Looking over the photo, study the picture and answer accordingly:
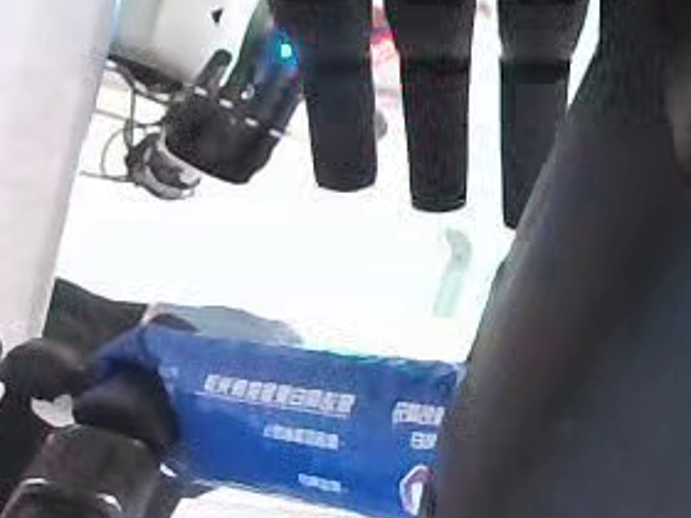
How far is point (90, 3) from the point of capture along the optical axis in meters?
0.431

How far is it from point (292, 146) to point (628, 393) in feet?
1.297

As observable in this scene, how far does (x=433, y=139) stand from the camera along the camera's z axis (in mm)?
157

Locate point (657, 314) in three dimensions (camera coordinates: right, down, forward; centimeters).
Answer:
(2.7, 0.5, 6.2)

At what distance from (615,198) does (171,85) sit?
41.0 centimetres

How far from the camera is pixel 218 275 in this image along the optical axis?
0.483 metres

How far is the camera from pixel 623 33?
6.1cm

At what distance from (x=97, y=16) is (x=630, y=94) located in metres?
0.421

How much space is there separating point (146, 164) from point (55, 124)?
50 mm

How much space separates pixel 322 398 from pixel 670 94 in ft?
0.451

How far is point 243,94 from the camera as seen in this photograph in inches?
16.70

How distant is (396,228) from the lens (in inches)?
18.46

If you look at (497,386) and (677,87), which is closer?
(677,87)

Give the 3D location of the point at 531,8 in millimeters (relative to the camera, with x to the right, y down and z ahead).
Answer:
(32, -45, 126)

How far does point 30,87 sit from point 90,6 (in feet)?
0.182

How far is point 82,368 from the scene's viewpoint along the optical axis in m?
0.222

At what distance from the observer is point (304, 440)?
0.593 ft

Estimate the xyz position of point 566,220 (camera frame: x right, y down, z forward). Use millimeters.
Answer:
(21, -3, 68)

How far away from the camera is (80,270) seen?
48.4 centimetres
